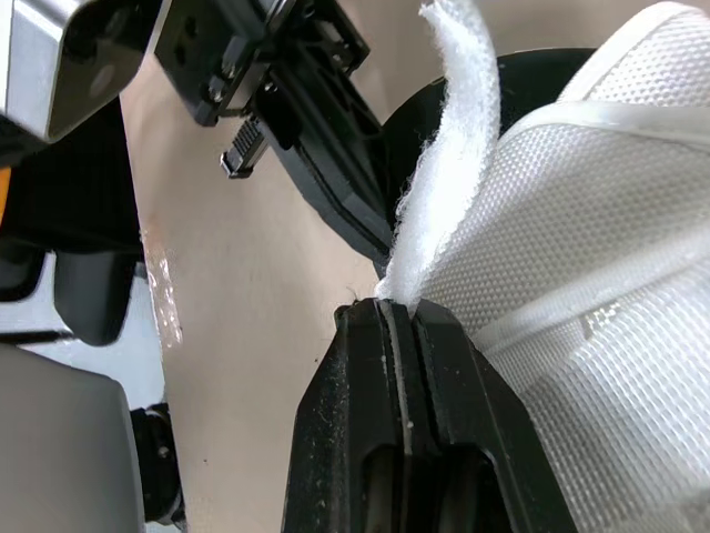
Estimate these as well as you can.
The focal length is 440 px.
What's the z-distance of the point at (462, 200) from the camera? A rough figure will do. Say it as you would aloud. -> eight centimetres
From the camera, how far is the point at (658, 479)? A rough figure will do. Say it as you would aloud. -> seven centimetres
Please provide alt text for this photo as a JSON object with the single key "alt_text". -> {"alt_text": "A close-up view of black robotic gripper parts beside a white mesh fabric item with a fuzzy strip, above a beige surface."}
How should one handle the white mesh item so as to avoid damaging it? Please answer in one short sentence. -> Grip it gently and avoid snagging or pulling hard on the mesh.
I'd like the distance from the camera to the fuzzy white strap at (455, 144). A rough figure will do. Say it as you would aloud. -> eight centimetres
Depth estimate for the point at (596, 300), please. A rough figure will do. Say it as you would aloud. -> eight centimetres
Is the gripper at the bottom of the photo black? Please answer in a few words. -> Yes, it is black.
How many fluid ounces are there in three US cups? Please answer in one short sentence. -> Three US cups contain 24 US fluid ounces.
